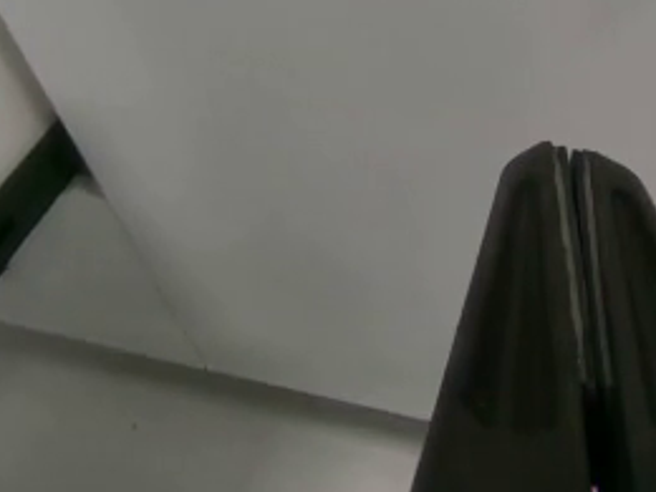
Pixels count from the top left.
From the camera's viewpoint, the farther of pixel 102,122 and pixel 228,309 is pixel 228,309.
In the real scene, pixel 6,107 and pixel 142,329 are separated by 24.2 centimetres, point to point.
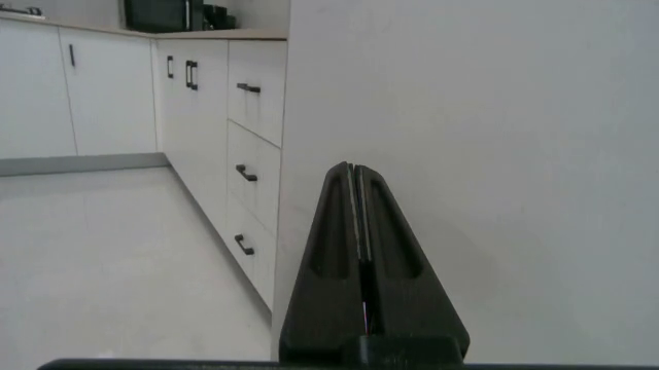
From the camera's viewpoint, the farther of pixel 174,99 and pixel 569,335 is pixel 174,99.
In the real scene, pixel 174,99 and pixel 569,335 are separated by 177.3 centimetres, point to point.
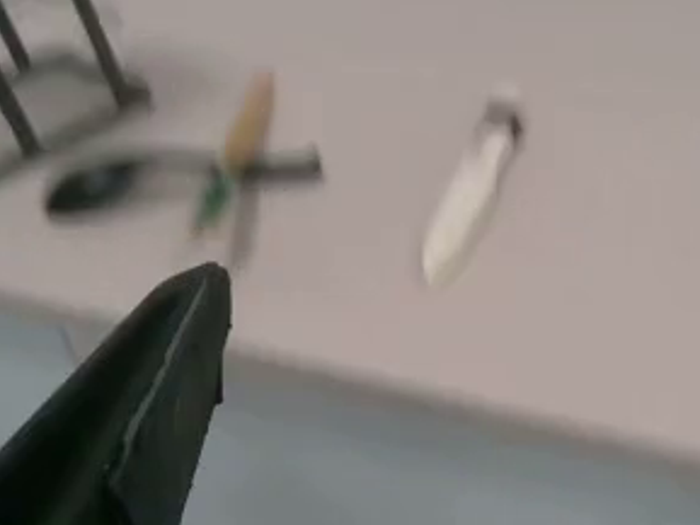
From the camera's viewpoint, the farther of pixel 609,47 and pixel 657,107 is pixel 609,47.
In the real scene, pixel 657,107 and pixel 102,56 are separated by 39.7 centimetres, point to point.
